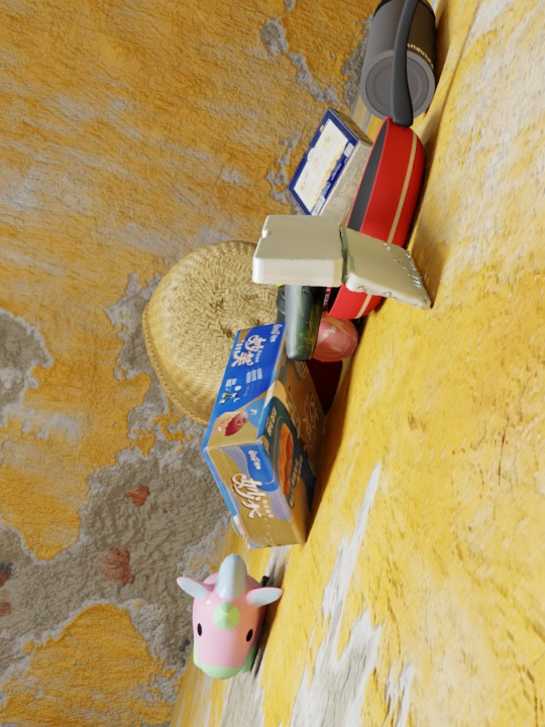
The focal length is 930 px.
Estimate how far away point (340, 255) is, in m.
0.73
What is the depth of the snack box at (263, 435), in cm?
102.1
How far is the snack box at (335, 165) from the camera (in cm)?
135.4
